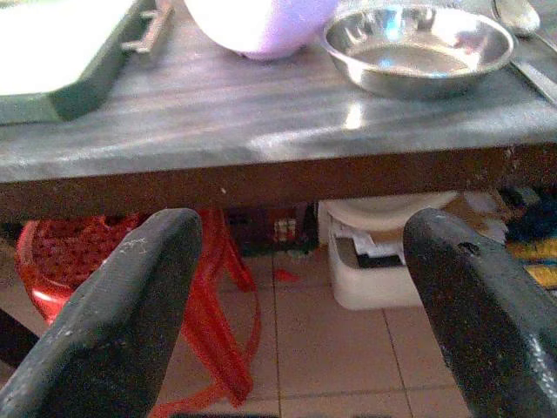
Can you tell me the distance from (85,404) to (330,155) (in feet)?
0.669

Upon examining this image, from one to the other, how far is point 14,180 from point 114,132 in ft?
0.238

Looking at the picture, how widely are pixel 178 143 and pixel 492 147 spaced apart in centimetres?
21.1

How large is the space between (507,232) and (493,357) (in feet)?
2.941

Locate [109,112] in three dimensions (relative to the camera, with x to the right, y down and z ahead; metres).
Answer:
(-0.129, -0.072, 0.264)

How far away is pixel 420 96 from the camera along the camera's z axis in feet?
0.804

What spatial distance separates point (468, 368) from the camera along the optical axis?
7.0 centimetres

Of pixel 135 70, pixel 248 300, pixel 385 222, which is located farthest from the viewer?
pixel 248 300

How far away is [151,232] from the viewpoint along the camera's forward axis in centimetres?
7.9

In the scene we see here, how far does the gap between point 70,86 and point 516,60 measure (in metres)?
0.344

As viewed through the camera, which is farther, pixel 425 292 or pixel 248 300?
pixel 248 300

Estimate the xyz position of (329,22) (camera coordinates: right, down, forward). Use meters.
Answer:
(0.040, -0.154, 0.290)

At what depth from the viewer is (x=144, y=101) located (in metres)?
0.273

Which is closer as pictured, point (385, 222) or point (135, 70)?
point (135, 70)

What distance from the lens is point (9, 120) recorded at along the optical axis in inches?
9.95

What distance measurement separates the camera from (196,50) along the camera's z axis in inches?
13.21

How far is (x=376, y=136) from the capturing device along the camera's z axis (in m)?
0.230

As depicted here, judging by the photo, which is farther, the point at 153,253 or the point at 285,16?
the point at 285,16

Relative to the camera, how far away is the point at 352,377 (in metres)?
0.809

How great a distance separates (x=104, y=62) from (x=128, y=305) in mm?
291

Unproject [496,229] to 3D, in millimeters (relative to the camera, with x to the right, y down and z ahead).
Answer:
(464, 46, 754)

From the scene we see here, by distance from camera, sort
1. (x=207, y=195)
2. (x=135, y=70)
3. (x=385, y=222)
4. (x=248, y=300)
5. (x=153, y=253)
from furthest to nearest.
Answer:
(x=248, y=300), (x=385, y=222), (x=135, y=70), (x=207, y=195), (x=153, y=253)

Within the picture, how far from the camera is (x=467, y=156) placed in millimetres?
243
